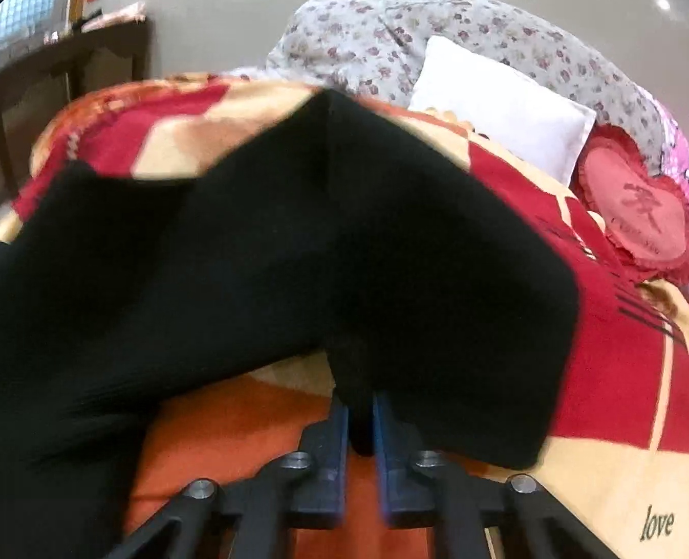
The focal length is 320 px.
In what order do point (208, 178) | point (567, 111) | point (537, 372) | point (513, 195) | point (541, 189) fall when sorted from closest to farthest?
point (537, 372)
point (208, 178)
point (513, 195)
point (541, 189)
point (567, 111)

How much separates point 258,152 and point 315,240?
2.31 inches

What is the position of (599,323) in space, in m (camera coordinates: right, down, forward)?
(0.141, 0.020, 0.132)

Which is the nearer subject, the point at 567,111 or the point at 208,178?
the point at 208,178

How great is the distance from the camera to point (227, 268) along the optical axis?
135 mm

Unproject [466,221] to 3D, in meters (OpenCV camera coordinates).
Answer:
(0.046, -0.023, 0.114)

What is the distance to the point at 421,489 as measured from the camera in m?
0.064

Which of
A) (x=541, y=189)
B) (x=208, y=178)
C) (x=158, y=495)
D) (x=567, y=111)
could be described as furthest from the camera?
(x=567, y=111)

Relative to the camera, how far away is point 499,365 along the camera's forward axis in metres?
0.118

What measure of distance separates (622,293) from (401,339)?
0.156m

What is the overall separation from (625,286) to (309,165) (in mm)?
215

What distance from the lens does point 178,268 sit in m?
0.135

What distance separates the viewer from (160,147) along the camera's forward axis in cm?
18.3

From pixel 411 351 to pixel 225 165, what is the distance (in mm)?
130

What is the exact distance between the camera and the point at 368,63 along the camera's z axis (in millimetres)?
624

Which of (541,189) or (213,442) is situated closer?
(213,442)

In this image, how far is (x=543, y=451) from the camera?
112 millimetres

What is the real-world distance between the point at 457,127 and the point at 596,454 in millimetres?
344

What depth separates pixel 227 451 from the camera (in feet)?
0.360

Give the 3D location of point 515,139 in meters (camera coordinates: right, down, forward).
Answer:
(0.327, -0.284, 0.510)

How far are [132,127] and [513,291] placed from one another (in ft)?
0.946

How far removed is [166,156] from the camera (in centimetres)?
18.0
